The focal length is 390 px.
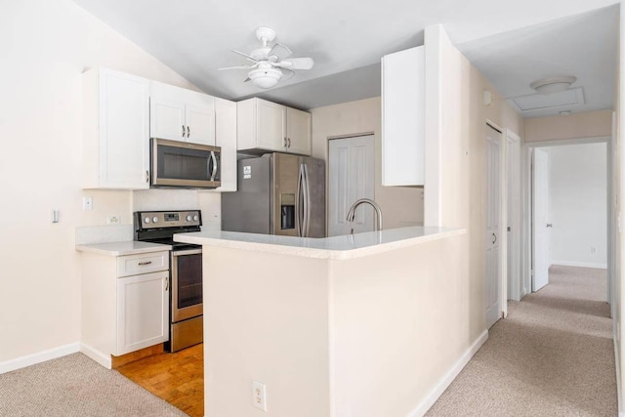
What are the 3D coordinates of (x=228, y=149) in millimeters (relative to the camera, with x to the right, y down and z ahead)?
(-866, -601, 4039)

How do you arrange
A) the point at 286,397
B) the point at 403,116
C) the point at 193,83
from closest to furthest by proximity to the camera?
the point at 286,397
the point at 403,116
the point at 193,83

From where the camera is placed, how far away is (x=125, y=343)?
288 centimetres

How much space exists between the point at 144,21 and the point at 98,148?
111cm

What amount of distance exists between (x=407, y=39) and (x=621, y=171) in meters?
1.57

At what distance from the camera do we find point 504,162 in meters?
4.13

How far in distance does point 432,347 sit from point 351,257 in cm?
137

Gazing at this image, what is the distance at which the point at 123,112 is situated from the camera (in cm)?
316

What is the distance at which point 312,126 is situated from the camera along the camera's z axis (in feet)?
15.5

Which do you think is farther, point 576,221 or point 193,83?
point 576,221

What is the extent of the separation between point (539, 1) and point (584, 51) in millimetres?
867

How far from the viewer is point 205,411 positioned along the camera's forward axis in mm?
2021

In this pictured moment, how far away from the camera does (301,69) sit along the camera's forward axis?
3168mm

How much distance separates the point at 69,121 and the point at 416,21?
2744mm

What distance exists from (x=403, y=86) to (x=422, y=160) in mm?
547

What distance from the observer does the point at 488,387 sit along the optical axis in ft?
8.32

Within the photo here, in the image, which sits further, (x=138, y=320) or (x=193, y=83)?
(x=193, y=83)

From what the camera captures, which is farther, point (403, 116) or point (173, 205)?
point (173, 205)

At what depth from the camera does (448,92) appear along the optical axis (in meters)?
2.70

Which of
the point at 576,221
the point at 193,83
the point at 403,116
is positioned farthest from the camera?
the point at 576,221

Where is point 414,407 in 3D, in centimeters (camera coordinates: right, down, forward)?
(55, 107, 211)

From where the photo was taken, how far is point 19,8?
9.48 feet

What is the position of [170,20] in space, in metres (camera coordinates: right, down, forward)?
(-1.12, -1.49, 3.12)
